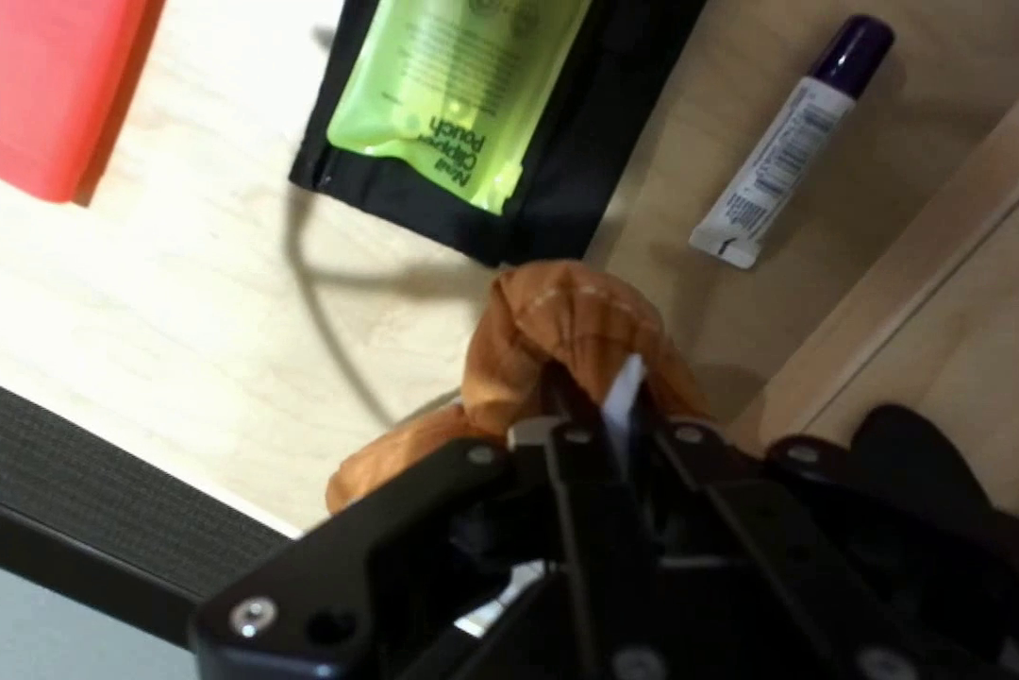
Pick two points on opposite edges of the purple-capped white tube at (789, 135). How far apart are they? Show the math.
Physical size ≈ 1.8 cm
Endpoints: (770, 123), (819, 154)
Size in the image = √((819 − 770)² + (154 − 123)²) = 58 px
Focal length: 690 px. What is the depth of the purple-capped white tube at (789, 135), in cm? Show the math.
Distance = focal length × physical size ÷ size in the image = 690 × 1.8 ÷ 58 = 21.4 cm
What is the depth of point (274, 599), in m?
0.09
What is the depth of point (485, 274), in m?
0.26
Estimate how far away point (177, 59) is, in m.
0.23
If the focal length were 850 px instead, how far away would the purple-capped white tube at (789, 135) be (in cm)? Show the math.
Distance = focal length × physical size ÷ size in the image = 850 × 1.8 ÷ 58 = 26.4 cm
